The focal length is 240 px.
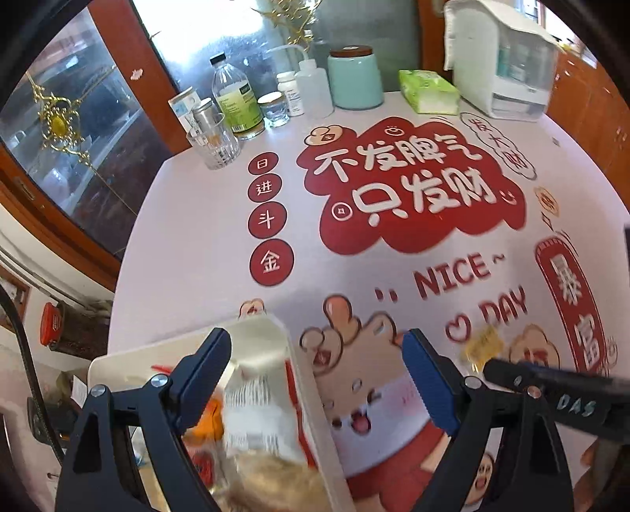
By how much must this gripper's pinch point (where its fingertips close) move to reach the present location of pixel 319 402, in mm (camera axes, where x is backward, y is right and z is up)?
(-45, 5, -76)

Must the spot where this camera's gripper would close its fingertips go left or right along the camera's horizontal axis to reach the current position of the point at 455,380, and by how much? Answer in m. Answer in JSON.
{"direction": "right", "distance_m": 0.051}

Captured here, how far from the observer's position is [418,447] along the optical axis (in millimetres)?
152

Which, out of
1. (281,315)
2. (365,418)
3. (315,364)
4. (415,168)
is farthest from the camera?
(415,168)

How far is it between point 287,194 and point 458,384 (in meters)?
0.303

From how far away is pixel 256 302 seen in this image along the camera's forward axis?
9.92 inches

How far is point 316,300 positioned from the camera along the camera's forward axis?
0.240 metres

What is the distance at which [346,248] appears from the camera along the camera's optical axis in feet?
0.858

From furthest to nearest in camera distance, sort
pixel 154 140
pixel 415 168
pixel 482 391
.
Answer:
pixel 154 140
pixel 415 168
pixel 482 391

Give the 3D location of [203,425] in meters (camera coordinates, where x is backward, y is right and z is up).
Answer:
(-0.177, -0.104, -0.151)

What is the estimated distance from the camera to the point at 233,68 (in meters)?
0.315

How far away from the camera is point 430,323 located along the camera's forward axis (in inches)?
8.05

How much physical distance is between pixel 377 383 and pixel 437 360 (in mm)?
128

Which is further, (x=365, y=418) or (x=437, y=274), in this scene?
(x=437, y=274)

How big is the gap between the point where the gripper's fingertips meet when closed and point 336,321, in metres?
0.099

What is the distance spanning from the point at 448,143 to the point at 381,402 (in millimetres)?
388

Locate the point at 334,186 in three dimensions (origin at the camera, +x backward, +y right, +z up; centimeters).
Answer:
(-31.0, 2.8, 10.7)

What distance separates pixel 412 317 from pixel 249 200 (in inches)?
10.43

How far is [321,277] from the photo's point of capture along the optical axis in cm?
25.1

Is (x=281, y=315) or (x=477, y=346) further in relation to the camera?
(x=281, y=315)

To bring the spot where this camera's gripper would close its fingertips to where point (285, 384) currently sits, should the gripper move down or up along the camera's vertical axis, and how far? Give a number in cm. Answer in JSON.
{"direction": "down", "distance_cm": 5.0}

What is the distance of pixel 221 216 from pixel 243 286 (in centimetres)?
12.6

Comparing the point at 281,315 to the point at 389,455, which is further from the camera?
the point at 281,315

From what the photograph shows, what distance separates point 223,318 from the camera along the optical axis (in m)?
0.250

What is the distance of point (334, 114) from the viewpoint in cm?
41.4

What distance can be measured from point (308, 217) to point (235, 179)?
6.44 inches

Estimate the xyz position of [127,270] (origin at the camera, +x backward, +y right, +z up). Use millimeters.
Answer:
(-330, -324, -6)
